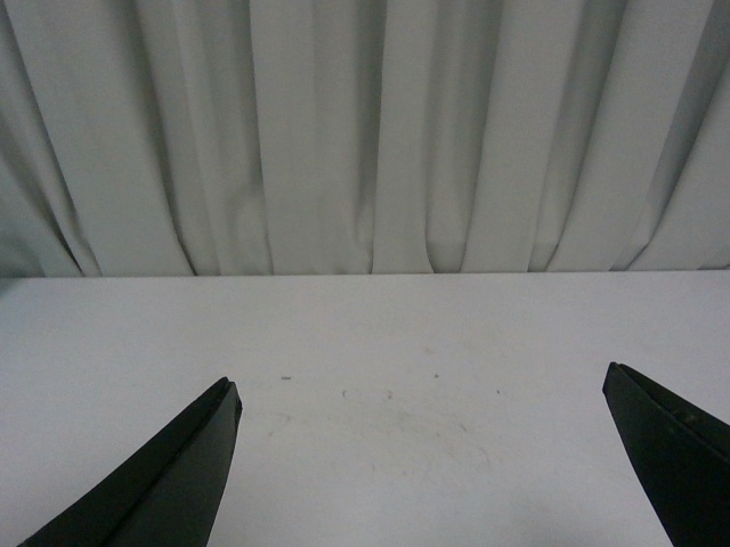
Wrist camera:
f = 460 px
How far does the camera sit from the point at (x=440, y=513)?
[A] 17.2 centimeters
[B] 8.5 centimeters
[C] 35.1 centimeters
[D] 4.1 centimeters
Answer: [C]
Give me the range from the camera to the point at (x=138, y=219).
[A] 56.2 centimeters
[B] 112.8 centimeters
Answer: [A]
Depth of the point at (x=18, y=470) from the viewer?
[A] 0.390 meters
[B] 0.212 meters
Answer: [A]
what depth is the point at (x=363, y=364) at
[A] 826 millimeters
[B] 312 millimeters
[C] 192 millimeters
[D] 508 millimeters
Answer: [D]
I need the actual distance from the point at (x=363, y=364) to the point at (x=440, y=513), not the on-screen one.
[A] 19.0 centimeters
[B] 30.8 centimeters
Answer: [A]
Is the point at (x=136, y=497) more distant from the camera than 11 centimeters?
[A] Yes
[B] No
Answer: [B]
